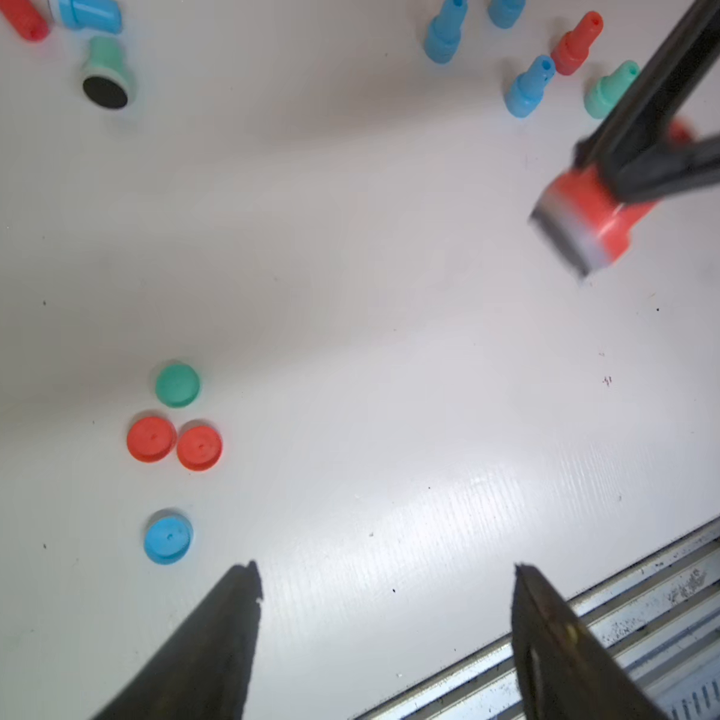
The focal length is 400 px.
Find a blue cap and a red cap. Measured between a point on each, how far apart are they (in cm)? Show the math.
Blue cap: pixel (168, 533), depth ≈ 24.8 cm
Red cap: pixel (153, 433), depth ≈ 24.9 cm
Gap in the image plane ≈ 5.8 cm
Depth gap = 24.9 - 24.8 = 0.1 cm
Straight-line distance = √(gap in the image plane² + depth gap²) = √(5.8² + 0.1²) = 5.8 cm
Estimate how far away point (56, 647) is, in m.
0.233
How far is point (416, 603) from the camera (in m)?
0.280
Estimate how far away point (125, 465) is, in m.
0.247
